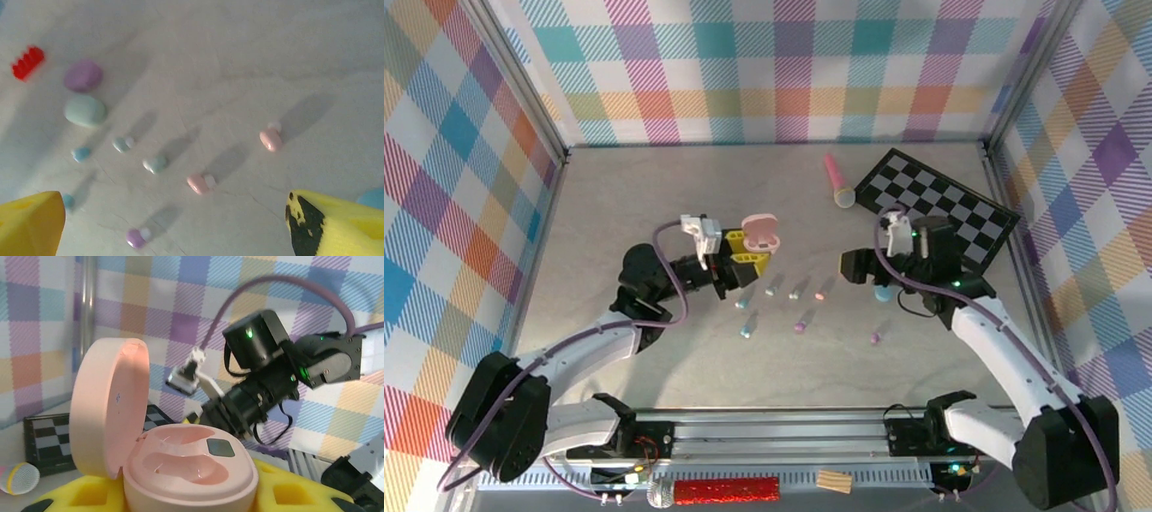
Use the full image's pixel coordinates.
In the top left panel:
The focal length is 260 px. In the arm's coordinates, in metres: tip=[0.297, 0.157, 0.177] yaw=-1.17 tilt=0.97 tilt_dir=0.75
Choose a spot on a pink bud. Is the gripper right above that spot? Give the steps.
Pink bud: pixel (270, 139)
Going straight down, the gripper lands at: (257, 215)
Offset right in the picture ~ 0.024 m
Offset up in the picture ~ 0.061 m
Picture right, in the arm's axes = (cos(yaw), sin(yaw)) = (cos(-1.17), sin(-1.17)) = (0.390, -0.921)
Picture up, in the arm's axes = (-sin(yaw), cos(yaw)) = (0.921, 0.390)
Move = offset right * picture right + offset up * picture up = 0.024 * (0.390, -0.921) + 0.061 * (0.921, 0.390) = (0.066, 0.002) m
Target = tip + move = (0.297, 0.157) + (0.066, 0.002) = (0.363, 0.159) m
Distance to move = sqrt(0.066**2 + 0.002**2) = 0.066 m
Lined up (within 0.02 m)? 0.066 >= 0.02, so no
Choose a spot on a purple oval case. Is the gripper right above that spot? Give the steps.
Purple oval case: pixel (83, 75)
Going straight down, the gripper lands at: (257, 215)
Offset right in the picture ~ -0.209 m
Offset up in the picture ~ 0.186 m
Picture right, in the arm's axes = (cos(yaw), sin(yaw)) = (cos(-1.17), sin(-1.17)) = (0.390, -0.921)
Picture up, in the arm's axes = (-sin(yaw), cos(yaw)) = (0.921, 0.390)
Move = offset right * picture right + offset up * picture up = -0.209 * (0.390, -0.921) + 0.186 * (0.921, 0.390) = (0.090, 0.265) m
Target = tip + move = (0.297, 0.157) + (0.090, 0.265) = (0.387, 0.422) m
Distance to move = sqrt(0.090**2 + 0.265**2) = 0.280 m
Lined up (within 0.02 m)? 0.280 >= 0.02, so no
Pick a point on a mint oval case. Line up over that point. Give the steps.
Mint oval case: pixel (84, 111)
Going straight down, the gripper lands at: (257, 215)
Offset right in the picture ~ -0.198 m
Offset up in the picture ~ 0.130 m
Picture right, in the arm's axes = (cos(yaw), sin(yaw)) = (cos(-1.17), sin(-1.17)) = (0.390, -0.921)
Picture up, in the arm's axes = (-sin(yaw), cos(yaw)) = (0.921, 0.390)
Move = offset right * picture right + offset up * picture up = -0.198 * (0.390, -0.921) + 0.130 * (0.921, 0.390) = (0.043, 0.233) m
Target = tip + move = (0.297, 0.157) + (0.043, 0.233) = (0.340, 0.390) m
Distance to move = sqrt(0.043**2 + 0.233**2) = 0.237 m
Already lined up (within 0.02 m)? 0.237 >= 0.02, so no
